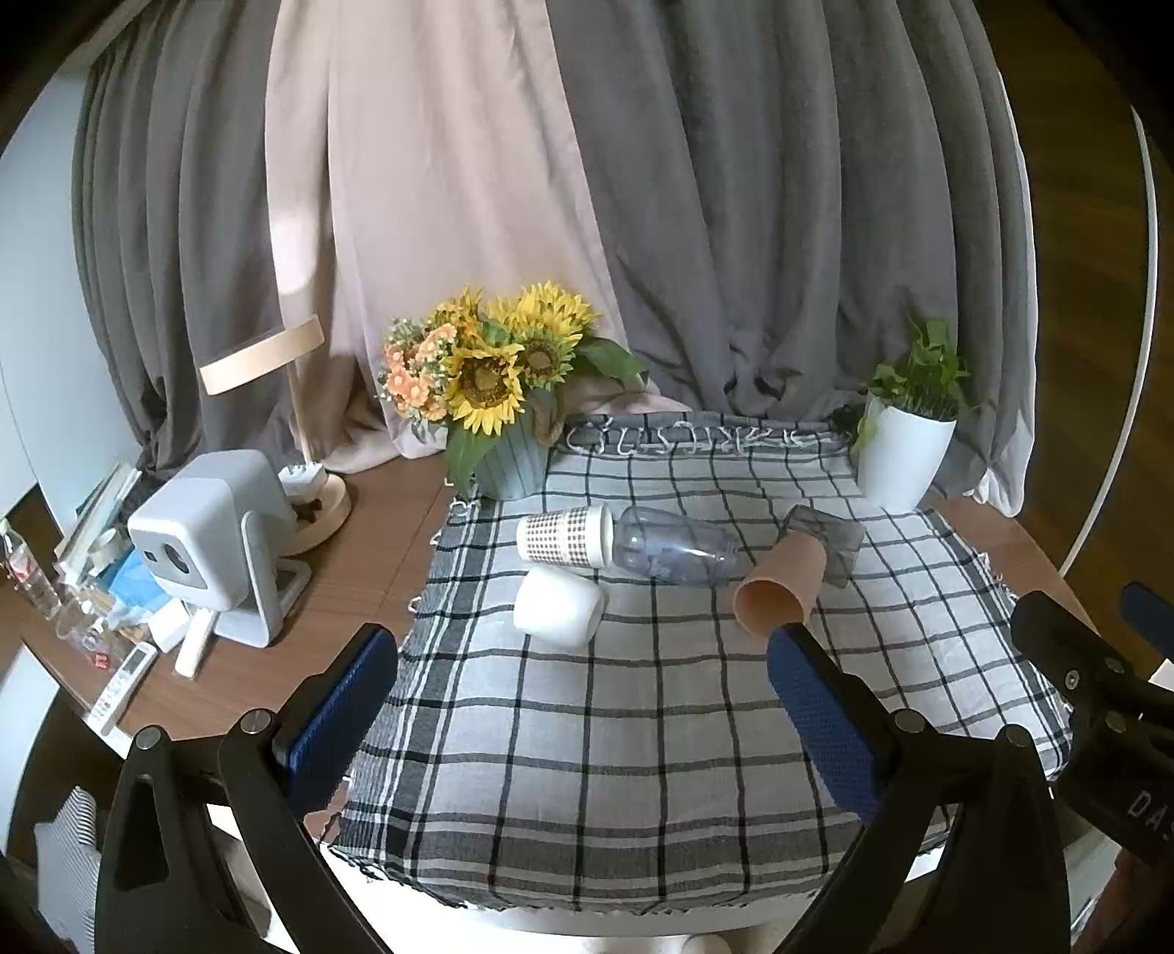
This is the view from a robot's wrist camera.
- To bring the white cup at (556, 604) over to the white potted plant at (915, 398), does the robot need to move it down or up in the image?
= up
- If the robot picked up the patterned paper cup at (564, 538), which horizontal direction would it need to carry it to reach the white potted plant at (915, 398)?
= right
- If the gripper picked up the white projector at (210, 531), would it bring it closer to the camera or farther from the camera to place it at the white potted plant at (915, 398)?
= farther
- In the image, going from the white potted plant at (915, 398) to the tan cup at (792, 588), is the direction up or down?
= down
